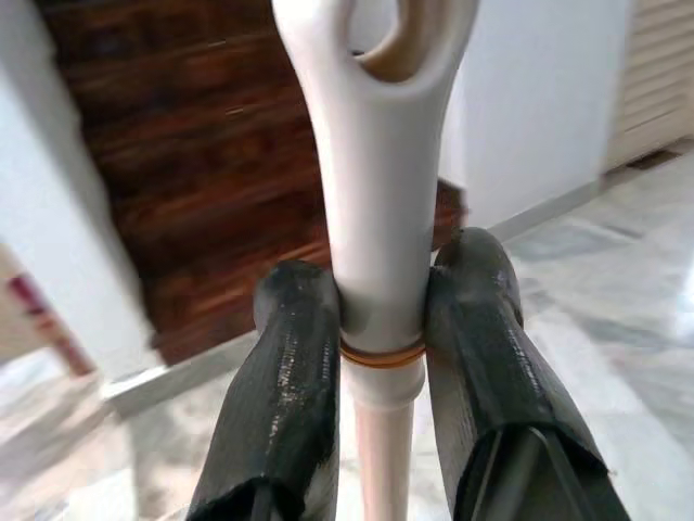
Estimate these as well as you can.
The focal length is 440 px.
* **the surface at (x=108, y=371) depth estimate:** 100.9 cm.
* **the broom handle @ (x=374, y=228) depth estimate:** 7.9 cm.
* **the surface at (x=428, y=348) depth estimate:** 9.3 cm.
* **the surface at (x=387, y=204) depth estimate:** 7.6 cm.
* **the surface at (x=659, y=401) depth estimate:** 88.2 cm.
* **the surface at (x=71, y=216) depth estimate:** 84.5 cm.
